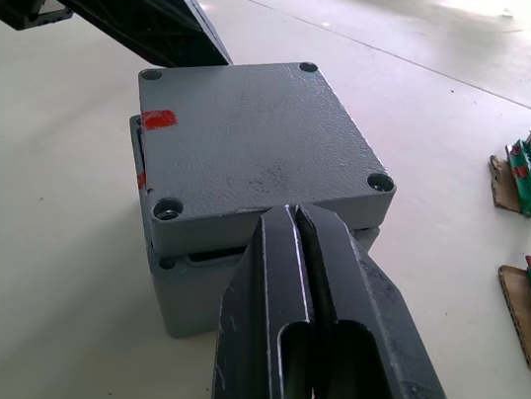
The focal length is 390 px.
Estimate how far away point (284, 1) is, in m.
0.35
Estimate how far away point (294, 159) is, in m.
0.12
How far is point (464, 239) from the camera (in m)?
0.17
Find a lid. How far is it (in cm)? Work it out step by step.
Location: (259, 141)
Endpoints: (143, 165), (361, 134)
Span in the image = sqrt((361 - 143)**2 + (165 - 134)**2) = 220 px
Real span ~ 7.1 cm
Distance from the camera = focal length * real span / span in the image = 390 * 7.1 / 220 = 12.6 cm
